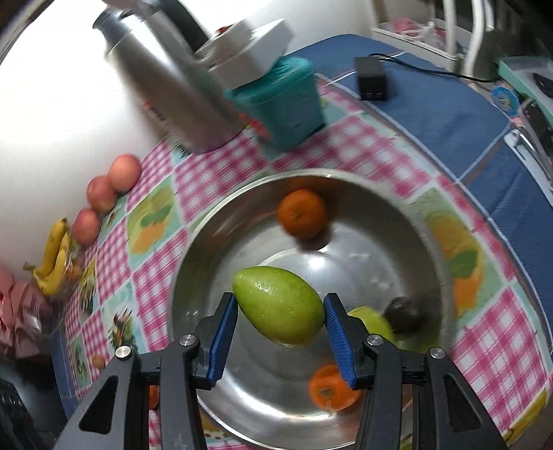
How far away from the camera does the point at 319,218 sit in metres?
0.170

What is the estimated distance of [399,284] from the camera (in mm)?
147

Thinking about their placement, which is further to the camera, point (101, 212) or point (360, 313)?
point (101, 212)

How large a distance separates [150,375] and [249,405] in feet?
0.446

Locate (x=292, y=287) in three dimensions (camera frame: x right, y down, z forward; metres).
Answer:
(0.008, 0.030, 0.105)

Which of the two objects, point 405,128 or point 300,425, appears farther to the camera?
point 405,128

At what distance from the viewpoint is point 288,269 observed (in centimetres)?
18.9

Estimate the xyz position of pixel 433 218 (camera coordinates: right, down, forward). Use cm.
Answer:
(13.6, -0.8, 15.7)

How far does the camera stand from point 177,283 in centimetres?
18.9

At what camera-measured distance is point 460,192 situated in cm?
15.3

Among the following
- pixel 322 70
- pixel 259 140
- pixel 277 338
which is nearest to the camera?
pixel 277 338

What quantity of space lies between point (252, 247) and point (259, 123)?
4.95 inches

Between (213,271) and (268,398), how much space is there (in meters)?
0.131

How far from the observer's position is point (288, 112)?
0.195m

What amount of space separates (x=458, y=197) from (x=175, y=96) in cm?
32.1

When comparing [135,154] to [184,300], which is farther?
[135,154]

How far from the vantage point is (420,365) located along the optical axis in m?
0.058

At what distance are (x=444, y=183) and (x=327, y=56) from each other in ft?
1.042

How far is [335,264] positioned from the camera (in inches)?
6.91

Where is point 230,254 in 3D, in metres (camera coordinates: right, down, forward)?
(-0.045, 0.028, 0.212)

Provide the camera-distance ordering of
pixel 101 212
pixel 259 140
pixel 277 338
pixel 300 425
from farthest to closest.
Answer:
pixel 101 212
pixel 259 140
pixel 300 425
pixel 277 338

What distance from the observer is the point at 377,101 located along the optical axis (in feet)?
0.749

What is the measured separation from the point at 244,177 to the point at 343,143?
0.118 m
